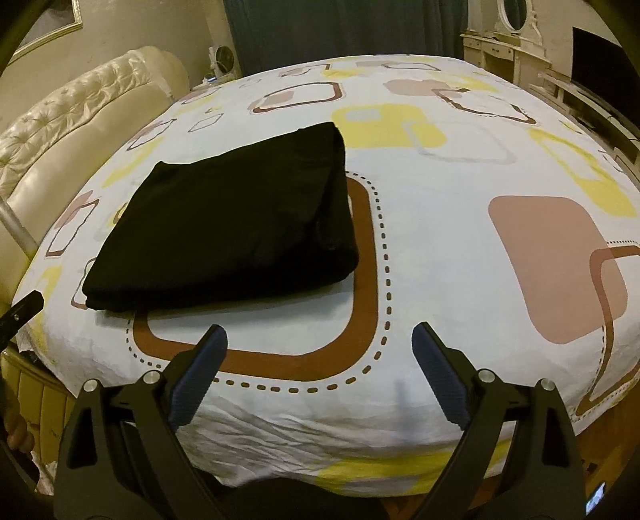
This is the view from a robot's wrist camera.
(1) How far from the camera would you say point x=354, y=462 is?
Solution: around 12.6 cm
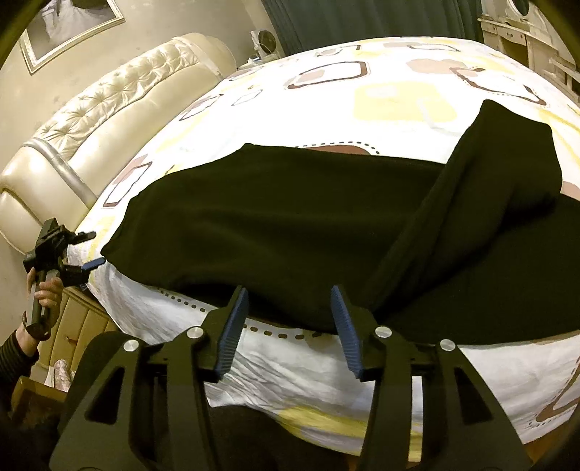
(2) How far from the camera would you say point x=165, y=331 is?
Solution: around 20.6 cm
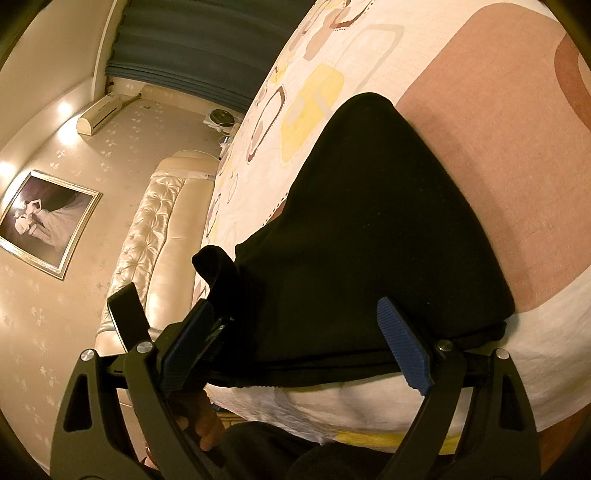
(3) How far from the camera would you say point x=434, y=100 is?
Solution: around 12.3 cm
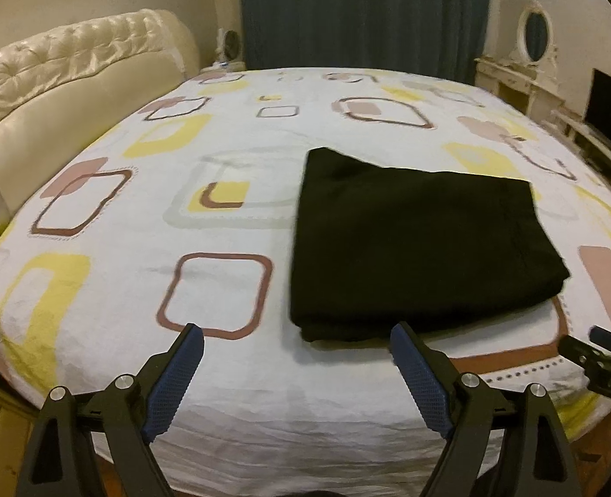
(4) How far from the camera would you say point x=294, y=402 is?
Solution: around 17.7 cm
